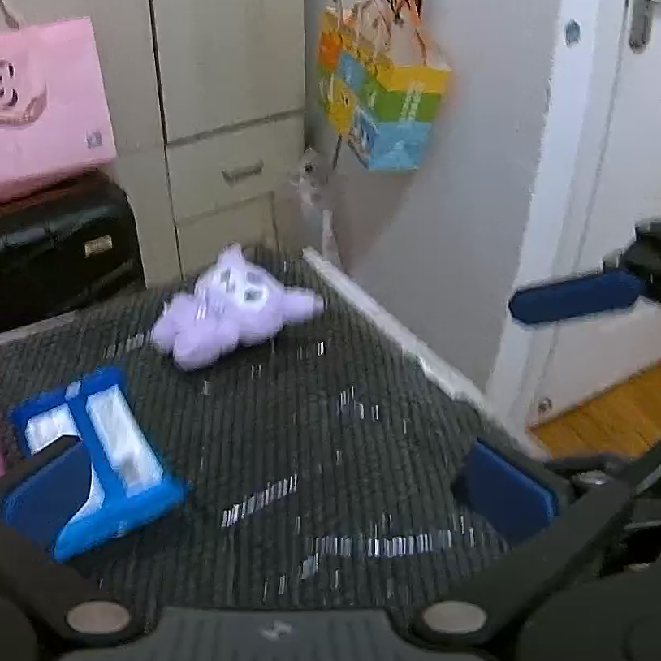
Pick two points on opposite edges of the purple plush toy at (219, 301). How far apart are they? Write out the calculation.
Real size: about 6.8 cm
Edge pixels: (198, 278), (257, 343)
Apparent size = sqrt((257 - 198)^2 + (343 - 278)^2) = 88 px
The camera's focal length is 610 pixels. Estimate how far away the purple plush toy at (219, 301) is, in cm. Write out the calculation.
Distance from the camera = focal length * real size / apparent size = 610 * 6.8 / 88 = 47.1 cm
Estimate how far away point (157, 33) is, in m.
1.065
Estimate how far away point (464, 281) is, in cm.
104.2
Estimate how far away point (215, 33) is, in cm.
112.9
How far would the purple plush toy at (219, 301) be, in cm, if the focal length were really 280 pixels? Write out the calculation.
Distance from the camera = focal length * real size / apparent size = 280 * 6.8 / 88 = 21.6 cm
